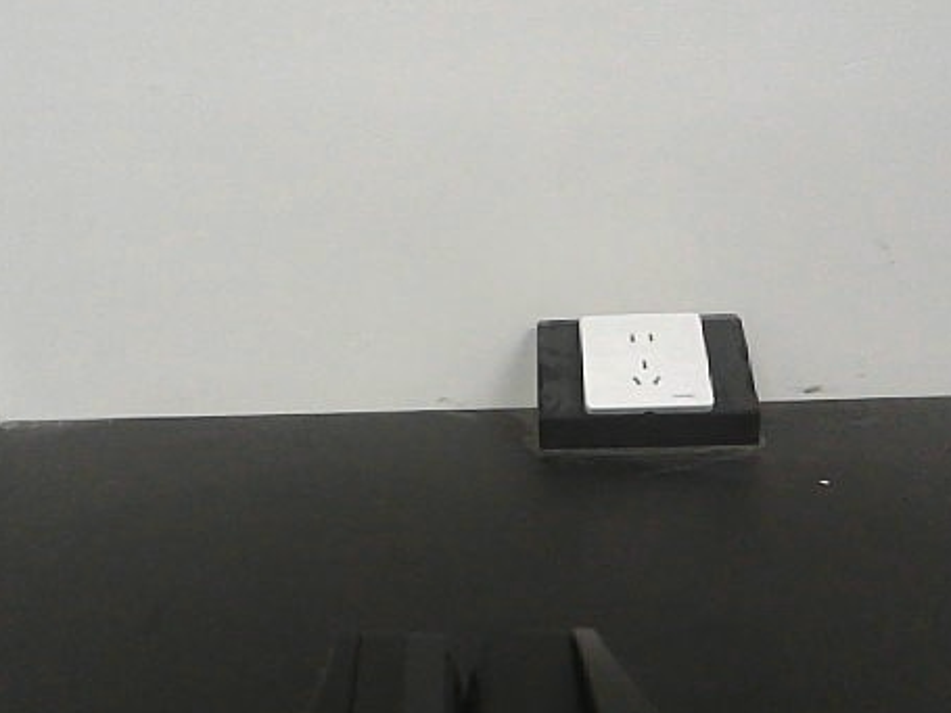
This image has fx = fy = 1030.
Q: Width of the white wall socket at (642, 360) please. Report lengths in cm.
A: 8 cm
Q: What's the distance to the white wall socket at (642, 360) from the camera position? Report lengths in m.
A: 0.69 m
